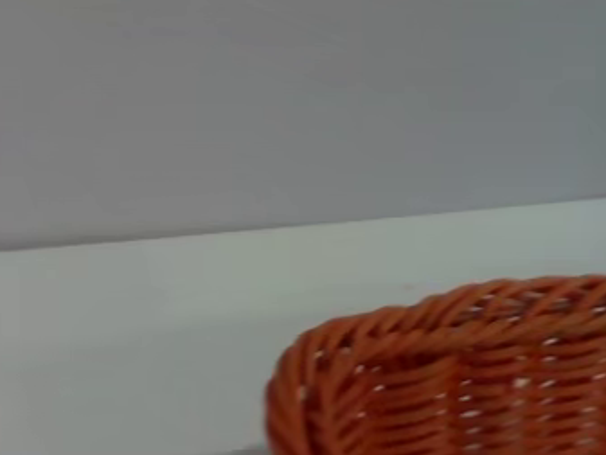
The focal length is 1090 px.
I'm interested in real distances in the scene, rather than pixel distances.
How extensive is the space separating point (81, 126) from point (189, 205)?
0.216ft

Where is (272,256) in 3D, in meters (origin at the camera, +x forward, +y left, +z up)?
(0.482, 0.013, -0.013)

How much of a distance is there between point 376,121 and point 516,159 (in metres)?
0.080

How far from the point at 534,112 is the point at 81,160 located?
0.206 metres

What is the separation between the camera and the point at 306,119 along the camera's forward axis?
0.476 m

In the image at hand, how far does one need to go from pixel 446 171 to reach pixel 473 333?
19.7 cm

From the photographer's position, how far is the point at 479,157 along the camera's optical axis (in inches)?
20.50

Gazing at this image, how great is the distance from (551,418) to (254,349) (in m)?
0.123

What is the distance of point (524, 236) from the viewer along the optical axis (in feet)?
1.719

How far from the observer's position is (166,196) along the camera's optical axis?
48.0 cm

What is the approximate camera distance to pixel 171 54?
436mm

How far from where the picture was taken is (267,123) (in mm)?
471

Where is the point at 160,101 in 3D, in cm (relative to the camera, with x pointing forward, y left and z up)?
(44.8, 5.8, 5.1)

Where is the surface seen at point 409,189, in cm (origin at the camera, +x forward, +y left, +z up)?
(52.0, -4.9, 1.7)

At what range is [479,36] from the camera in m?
0.477

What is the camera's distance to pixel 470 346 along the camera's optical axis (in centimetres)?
33.1

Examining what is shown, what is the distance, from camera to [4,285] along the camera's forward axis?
1.457ft

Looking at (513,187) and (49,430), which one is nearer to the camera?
(49,430)

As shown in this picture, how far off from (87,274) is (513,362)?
0.635ft
